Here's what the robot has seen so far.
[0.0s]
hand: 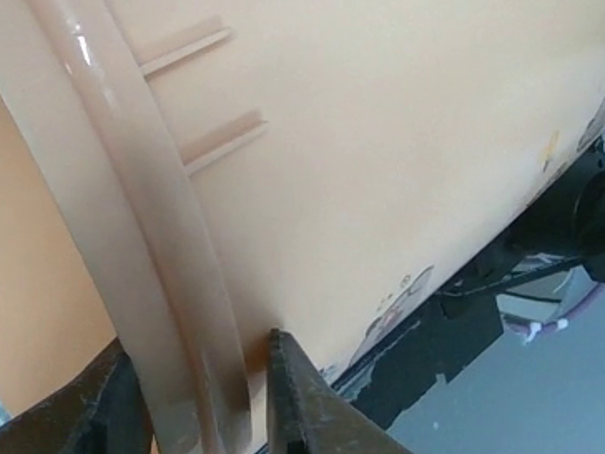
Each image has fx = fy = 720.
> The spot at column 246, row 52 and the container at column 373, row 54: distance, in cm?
3.1 centimetres
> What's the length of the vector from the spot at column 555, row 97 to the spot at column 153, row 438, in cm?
14.3 centimetres
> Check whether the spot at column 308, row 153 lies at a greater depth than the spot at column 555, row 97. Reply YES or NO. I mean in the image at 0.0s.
NO
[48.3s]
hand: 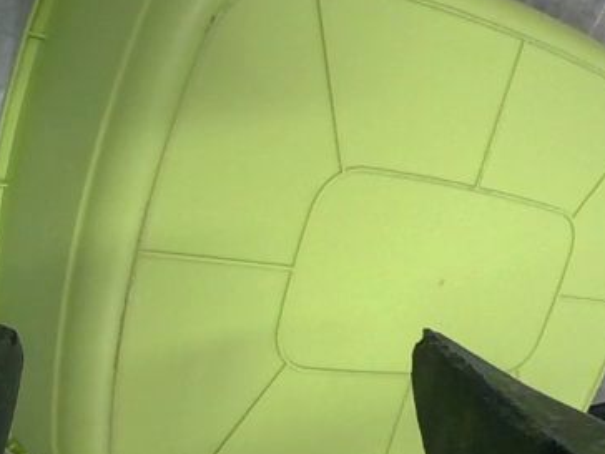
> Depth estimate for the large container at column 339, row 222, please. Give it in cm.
28.0 centimetres
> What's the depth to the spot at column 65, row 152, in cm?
24.7 centimetres
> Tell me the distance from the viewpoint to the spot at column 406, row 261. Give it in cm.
30.5 centimetres
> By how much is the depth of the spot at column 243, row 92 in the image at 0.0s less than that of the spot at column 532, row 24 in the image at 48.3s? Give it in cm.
18.4 centimetres
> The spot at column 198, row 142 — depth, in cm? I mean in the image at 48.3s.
23.6 centimetres
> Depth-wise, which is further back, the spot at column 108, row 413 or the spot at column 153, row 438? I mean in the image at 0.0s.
the spot at column 153, row 438
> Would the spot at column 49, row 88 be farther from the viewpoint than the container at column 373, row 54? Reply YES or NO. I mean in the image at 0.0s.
NO
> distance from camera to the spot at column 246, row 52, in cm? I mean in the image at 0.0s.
12.0 centimetres
